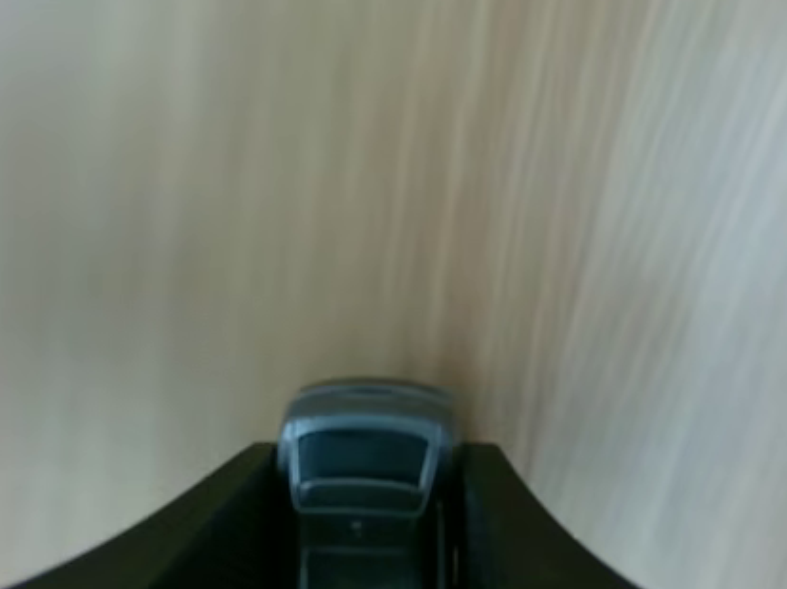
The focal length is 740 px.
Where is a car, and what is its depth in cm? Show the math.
Location: (365, 455)
Opposite edges: (295, 549), (451, 549)
Apparent span = 451 - 295 = 156 px
Real span: about 2.2 cm
Distance = focal length * real span / apparent span = 740 * 2.2 / 156 = 10.4 cm
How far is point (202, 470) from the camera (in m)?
0.127
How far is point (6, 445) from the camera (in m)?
0.125
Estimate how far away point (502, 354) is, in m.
0.122
